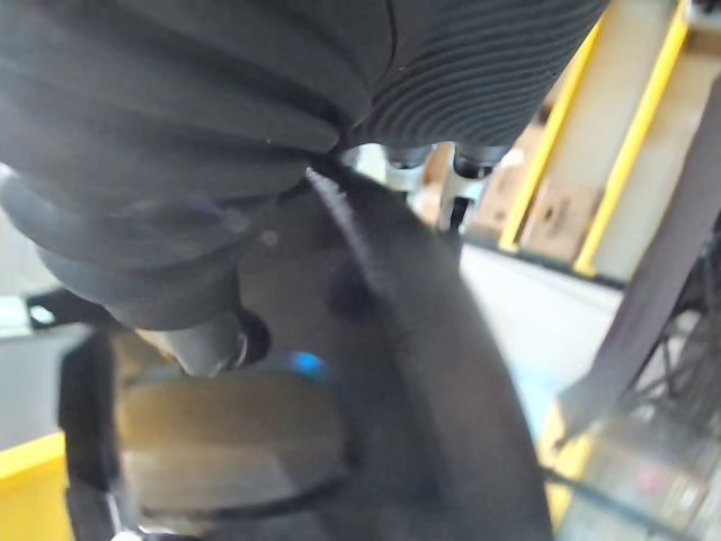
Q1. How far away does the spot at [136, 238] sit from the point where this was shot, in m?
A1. Maybe 0.060 m.

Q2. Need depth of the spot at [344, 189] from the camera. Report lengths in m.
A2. 0.083 m from the camera.

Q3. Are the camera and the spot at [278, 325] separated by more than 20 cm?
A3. No.

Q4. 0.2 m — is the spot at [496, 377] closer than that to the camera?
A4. Yes.

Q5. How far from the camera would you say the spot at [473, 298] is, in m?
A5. Maybe 0.109 m.

